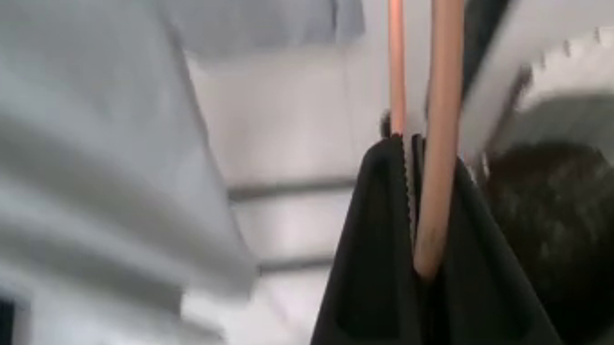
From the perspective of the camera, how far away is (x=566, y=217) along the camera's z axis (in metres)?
1.04

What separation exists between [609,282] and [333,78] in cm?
63.5

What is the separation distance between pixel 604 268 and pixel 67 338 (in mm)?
943

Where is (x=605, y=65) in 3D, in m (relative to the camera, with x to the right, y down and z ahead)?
(0.394, -0.141, 0.740)

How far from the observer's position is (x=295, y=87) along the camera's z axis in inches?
46.35

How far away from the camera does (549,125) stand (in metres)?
0.90

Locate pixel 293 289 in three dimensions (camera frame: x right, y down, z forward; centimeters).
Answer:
(-2.3, 21.1, 106.3)

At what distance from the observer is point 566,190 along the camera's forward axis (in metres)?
1.03

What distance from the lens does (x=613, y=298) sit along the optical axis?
0.90 m

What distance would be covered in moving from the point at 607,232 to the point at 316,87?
606 millimetres

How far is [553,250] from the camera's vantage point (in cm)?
103.6

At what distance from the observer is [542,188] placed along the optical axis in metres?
1.05

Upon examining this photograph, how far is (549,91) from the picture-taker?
2.576 feet

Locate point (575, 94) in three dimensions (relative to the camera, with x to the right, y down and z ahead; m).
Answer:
(0.386, -0.112, 0.813)

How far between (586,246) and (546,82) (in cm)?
41.0

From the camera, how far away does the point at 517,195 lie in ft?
3.50
